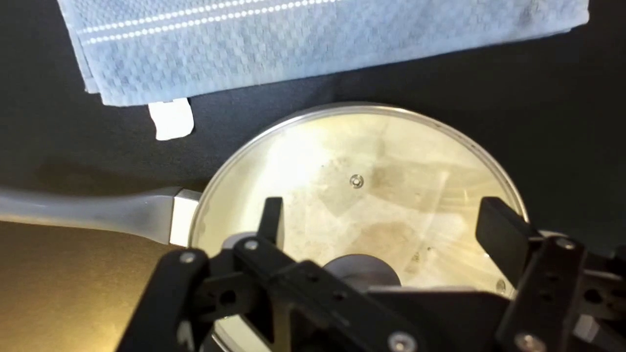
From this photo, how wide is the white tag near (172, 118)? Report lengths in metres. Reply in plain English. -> In reality, the white tag near (172, 118) is 0.037m wide.
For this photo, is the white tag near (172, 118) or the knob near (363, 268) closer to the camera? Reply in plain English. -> Of the white tag near (172, 118) and the knob near (363, 268), the one in front from the camera's view is the knob.
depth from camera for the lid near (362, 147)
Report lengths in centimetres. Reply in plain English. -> Seen from the camera, the lid near (362, 147) lies at a depth of 32.6cm.
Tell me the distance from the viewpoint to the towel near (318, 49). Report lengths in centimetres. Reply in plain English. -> Along the camera's viewing axis, the towel near (318, 49) is 29.8cm out.
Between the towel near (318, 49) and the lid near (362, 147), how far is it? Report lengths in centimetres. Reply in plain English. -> distance from the lid near (362, 147) to the towel near (318, 49) is roughly 9.3cm
